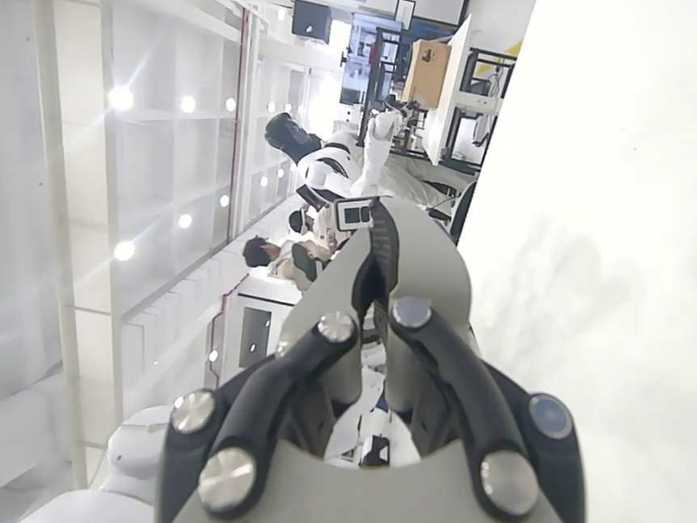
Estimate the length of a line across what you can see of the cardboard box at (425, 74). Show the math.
True size ≈ 26.7 cm
Endpoints: (419, 103), (433, 41)
Size in the image = √((433 - 419)² + (103 - 41)²) = 64 px
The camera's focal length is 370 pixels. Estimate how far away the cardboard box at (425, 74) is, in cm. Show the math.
Depth = focal length × true size / size in the image = 370 × 26.7 / 64 = 154.4 cm
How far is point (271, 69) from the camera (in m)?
4.956
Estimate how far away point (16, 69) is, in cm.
246.7
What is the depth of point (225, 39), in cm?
425.2
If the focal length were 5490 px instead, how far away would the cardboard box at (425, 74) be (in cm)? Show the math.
Depth = focal length × true size / size in the image = 5490 × 26.7 / 64 = 2290.4 cm
